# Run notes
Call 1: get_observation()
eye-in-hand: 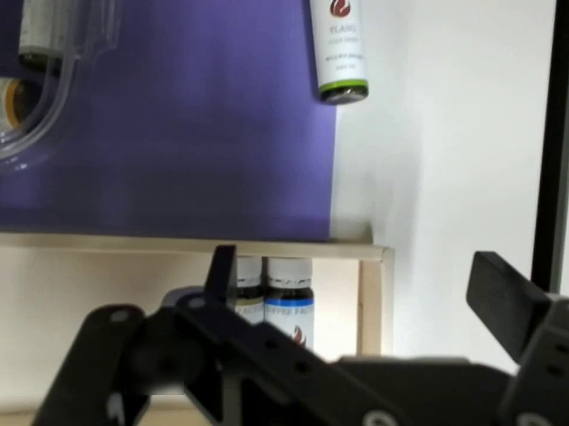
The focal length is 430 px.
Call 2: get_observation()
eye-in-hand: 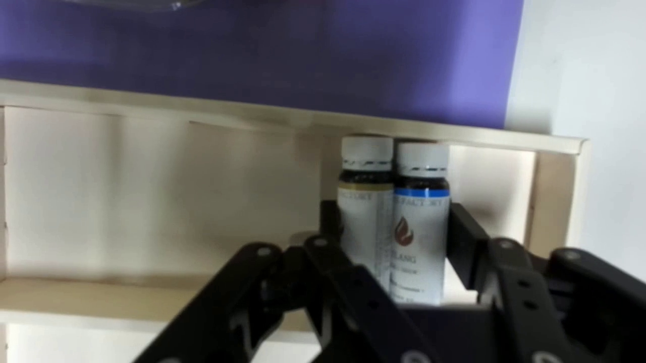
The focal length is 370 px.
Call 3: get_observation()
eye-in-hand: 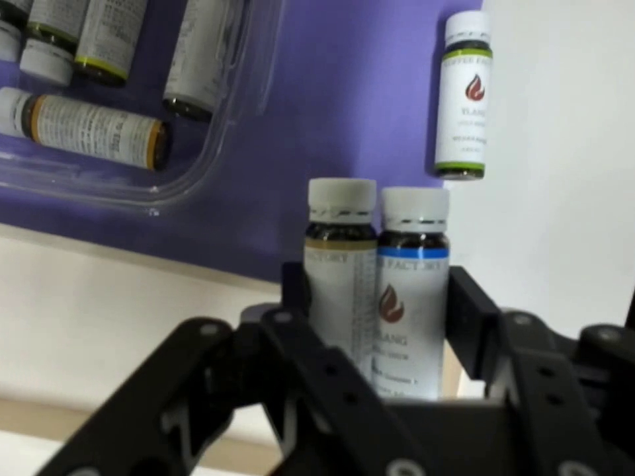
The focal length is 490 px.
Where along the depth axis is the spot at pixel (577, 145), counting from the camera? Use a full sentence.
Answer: Judging by eye, the spot at pixel (577, 145) is 0.269 metres from the camera.
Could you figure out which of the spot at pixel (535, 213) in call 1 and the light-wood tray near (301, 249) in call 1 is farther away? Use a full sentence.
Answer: In terms of distance to the camera, between the spot at pixel (535, 213) in call 1 and the light-wood tray near (301, 249) in call 1 the larger belongs to the spot at pixel (535, 213) in call 1.
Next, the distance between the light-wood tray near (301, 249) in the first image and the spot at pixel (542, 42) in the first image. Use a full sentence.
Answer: The light-wood tray near (301, 249) in the first image and the spot at pixel (542, 42) in the first image are 0.180 metres apart.
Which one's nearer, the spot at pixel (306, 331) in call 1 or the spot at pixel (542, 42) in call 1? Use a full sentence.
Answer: Comparing how far the spot at pixel (306, 331) in call 1 and the spot at pixel (542, 42) in call 1 are from the camera, the nearer is the spot at pixel (306, 331) in call 1.
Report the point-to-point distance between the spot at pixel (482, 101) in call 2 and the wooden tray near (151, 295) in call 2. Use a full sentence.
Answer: From the spot at pixel (482, 101) in call 2 to the wooden tray near (151, 295) in call 2 it is 0.174 metres.
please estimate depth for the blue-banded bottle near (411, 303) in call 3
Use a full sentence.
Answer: Along the camera's viewing axis, the blue-banded bottle near (411, 303) in call 3 is 0.152 metres out.
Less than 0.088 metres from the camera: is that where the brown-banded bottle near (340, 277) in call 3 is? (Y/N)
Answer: N.
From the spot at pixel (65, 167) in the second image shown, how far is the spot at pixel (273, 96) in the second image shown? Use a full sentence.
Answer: Between the spot at pixel (65, 167) in the second image shown and the spot at pixel (273, 96) in the second image shown, the distance is 0.098 metres.
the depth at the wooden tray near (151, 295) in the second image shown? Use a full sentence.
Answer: The camera sees the wooden tray near (151, 295) in the second image shown at a depth of 0.169 metres.
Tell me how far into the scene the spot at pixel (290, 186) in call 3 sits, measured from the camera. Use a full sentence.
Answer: Judging by eye, the spot at pixel (290, 186) in call 3 is 0.249 metres from the camera.
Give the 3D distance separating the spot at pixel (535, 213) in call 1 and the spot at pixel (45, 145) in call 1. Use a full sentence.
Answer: Between the spot at pixel (535, 213) in call 1 and the spot at pixel (45, 145) in call 1, the distance is 0.256 metres.
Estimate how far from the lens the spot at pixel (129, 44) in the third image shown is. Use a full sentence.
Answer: The spot at pixel (129, 44) in the third image shown appears at a camera distance of 0.222 metres.
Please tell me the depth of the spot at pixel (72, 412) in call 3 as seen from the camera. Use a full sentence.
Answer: The estimated depth of the spot at pixel (72, 412) in call 3 from the camera is 0.237 metres.
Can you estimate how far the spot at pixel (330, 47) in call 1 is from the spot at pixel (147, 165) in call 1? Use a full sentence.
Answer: A string stretched from the spot at pixel (147, 165) in call 1 to the spot at pixel (330, 47) in call 1 would measure 0.105 metres.
